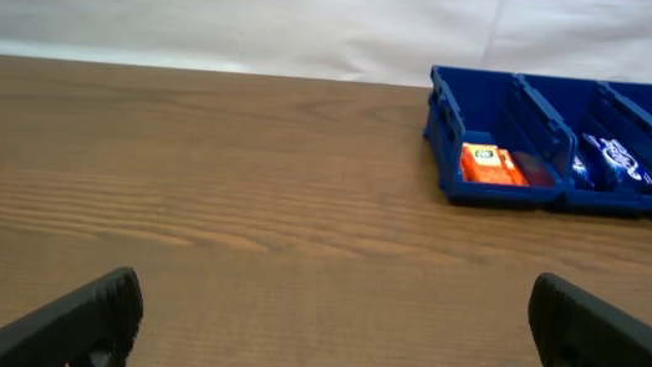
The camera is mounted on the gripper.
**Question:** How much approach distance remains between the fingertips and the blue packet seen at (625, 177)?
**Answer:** around 257 mm

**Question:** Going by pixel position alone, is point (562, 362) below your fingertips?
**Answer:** yes

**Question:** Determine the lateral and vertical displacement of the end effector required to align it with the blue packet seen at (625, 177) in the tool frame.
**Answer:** 253 mm right, then 111 mm down

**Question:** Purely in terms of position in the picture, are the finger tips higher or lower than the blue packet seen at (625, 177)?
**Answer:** lower

